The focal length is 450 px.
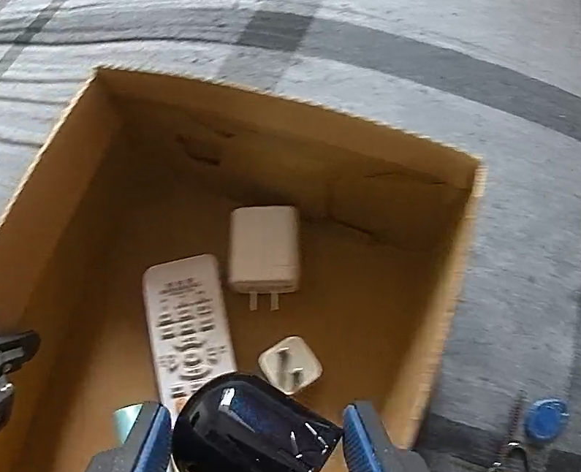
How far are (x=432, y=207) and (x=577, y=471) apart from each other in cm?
20.1

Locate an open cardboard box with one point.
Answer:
(441,301)

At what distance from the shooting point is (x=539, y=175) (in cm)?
31.1

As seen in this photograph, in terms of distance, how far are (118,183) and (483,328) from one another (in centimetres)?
25.8

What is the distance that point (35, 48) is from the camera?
1.402 ft

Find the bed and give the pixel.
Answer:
(340, 7)

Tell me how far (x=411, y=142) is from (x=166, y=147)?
6.43 inches

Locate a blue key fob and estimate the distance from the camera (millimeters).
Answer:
[544,419], 240 millimeters

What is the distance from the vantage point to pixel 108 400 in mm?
263

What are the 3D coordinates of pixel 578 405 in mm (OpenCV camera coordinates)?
(196, 104, 242)

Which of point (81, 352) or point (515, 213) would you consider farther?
point (515, 213)

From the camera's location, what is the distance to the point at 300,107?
21.2cm

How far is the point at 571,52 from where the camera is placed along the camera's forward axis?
1.190 ft

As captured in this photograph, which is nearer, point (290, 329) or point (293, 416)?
point (293, 416)

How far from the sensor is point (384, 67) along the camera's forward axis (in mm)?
358

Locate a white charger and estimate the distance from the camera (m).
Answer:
[264,250], 0.274 m

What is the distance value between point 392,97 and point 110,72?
214mm

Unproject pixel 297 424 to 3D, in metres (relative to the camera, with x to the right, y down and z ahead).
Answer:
(0.002, 0.048, 0.109)

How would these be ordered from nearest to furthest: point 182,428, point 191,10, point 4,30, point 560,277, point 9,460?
point 182,428 → point 9,460 → point 560,277 → point 191,10 → point 4,30

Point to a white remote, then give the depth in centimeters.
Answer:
(185, 329), 25.7 centimeters

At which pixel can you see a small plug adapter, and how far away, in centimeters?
[290, 366], 24.2 centimeters

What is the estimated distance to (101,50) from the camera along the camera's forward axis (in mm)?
406

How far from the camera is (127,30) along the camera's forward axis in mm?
413
